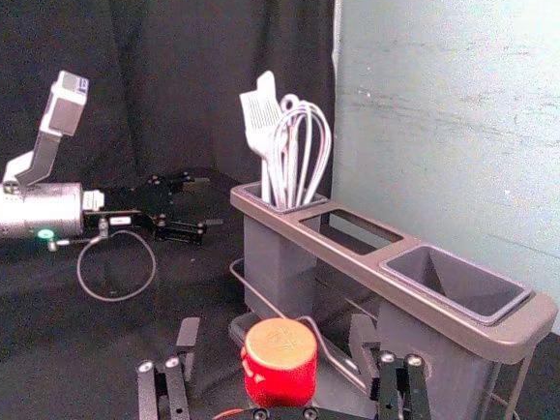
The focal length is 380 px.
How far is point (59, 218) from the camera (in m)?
0.387
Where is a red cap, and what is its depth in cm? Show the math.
Location: (280, 366)
Edge pixels: (242, 362), (317, 362)
Size in pixels = 317 - 242 = 75 px
True size ≈ 3.0 cm
Distance from the camera = focal length * true size / size in pixels = 380 * 3.0 / 75 = 15.2 cm
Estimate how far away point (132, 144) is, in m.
0.858
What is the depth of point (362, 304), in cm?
46.1
